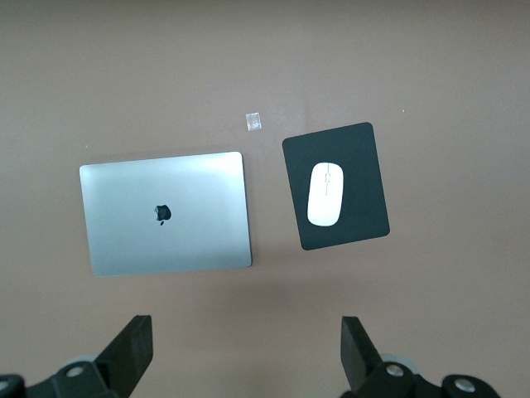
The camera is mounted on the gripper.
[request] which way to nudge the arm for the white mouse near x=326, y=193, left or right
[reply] right
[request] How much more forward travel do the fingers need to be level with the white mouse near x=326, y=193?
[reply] 42.2 cm
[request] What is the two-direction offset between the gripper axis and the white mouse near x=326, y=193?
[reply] 11.6 cm to the right / 4.2 cm up
